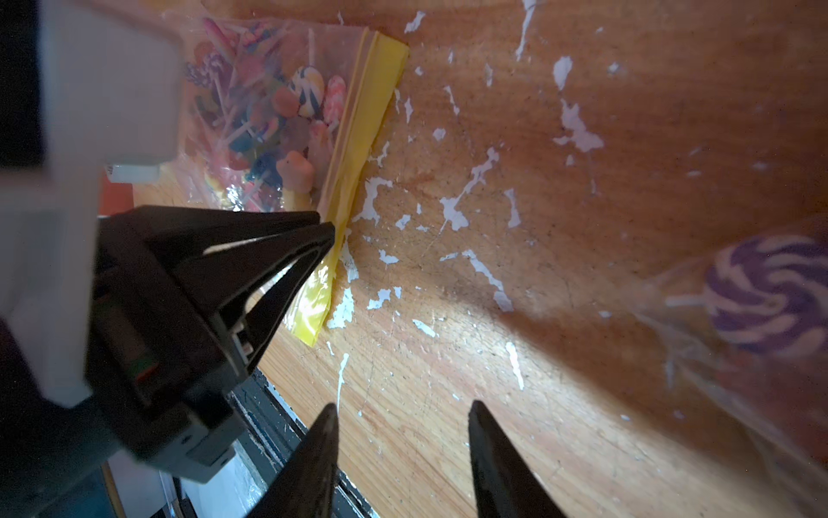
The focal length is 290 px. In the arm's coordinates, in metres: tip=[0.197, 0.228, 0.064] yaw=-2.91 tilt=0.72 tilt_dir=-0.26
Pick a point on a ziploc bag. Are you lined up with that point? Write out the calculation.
Ziploc bag: at (734, 310)
Spot straight below the gripper: (476, 354)
Error right in the picture: about 0.075 m
Error up in the picture: about 0.041 m
Picture right, in the arm's axes = (cos(yaw), sin(yaw)) = (cos(-2.91), sin(-2.91)) = (-0.973, -0.230)
Picture up, in the arm's axes = (-sin(yaw), cos(yaw)) = (0.230, -0.973)
Move = error right * picture right + error up * picture up = 0.075 * (-0.973, -0.230) + 0.041 * (0.230, -0.973) = (-0.064, -0.057) m
New position = tip + move = (0.197, 0.228) + (-0.064, -0.057) = (0.133, 0.171) m
Distance to move = sqrt((-0.064)^2 + (-0.057)^2) = 0.086 m
Lined up (within 0.02 m)? 0.086 >= 0.02, so no
